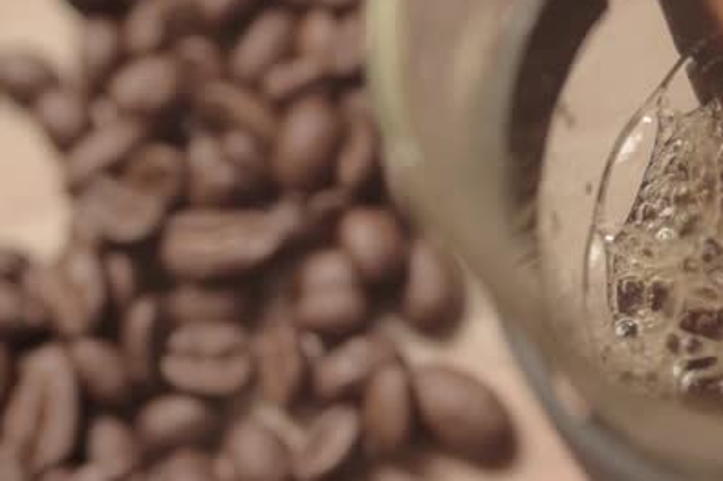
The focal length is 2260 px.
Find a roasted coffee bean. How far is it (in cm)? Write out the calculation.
Position in the image: (224, 242)
Edge pixels: (160, 255), (295, 227)
Size in pixels = sqrt((295 - 160)^2 + (255 - 227)^2) = 138 px
Physical size: about 1.2 cm
Depth = focal length * physical size / size in pixels = 2260 * 1.2 / 138 = 19.7 cm
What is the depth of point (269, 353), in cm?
20.1
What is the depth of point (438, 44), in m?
0.148
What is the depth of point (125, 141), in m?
0.209
